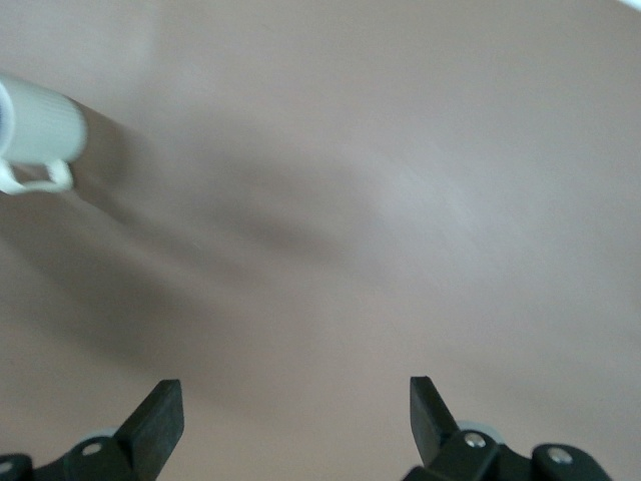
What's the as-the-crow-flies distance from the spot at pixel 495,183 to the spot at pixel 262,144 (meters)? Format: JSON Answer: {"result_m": 0.241}
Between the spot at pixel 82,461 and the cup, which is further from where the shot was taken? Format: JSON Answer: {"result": "cup"}
